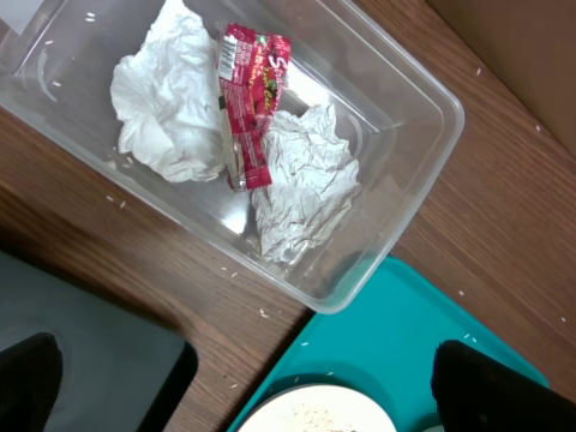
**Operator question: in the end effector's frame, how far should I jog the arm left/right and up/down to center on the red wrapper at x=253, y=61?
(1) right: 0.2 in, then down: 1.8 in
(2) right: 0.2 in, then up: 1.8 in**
2

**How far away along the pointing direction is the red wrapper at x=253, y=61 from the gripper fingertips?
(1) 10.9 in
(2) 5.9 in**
1

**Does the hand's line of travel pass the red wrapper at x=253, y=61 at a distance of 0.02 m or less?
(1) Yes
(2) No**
2

